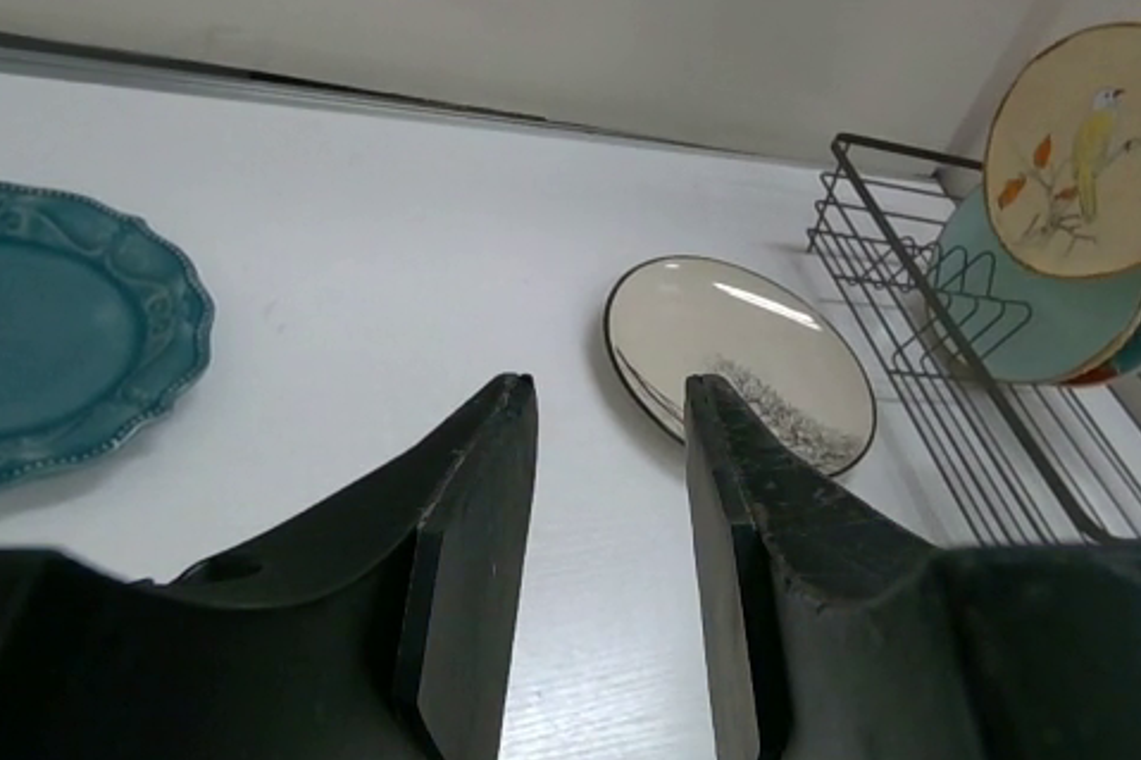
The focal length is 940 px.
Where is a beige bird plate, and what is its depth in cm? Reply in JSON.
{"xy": [1094, 179], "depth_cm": 69.6}
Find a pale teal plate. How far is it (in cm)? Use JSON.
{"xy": [1034, 327], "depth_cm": 74.7}
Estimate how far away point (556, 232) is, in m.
0.724
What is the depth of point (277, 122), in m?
0.692
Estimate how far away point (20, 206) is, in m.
0.522
